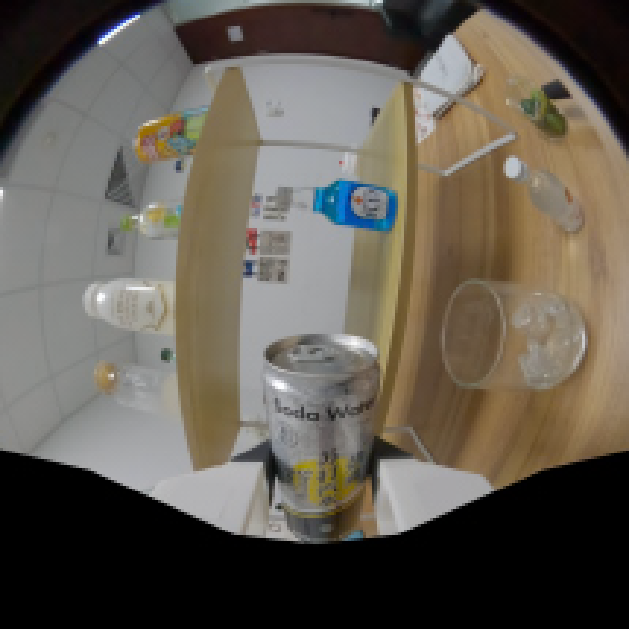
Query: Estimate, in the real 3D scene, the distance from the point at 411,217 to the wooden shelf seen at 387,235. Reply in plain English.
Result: My estimate is 0.040 metres.
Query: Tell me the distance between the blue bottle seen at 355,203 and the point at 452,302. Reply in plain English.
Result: approx 0.104 metres
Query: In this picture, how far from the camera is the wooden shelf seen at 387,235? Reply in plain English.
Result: Roughly 0.213 metres from the viewpoint.
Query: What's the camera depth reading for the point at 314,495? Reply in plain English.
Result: Maybe 0.088 metres.
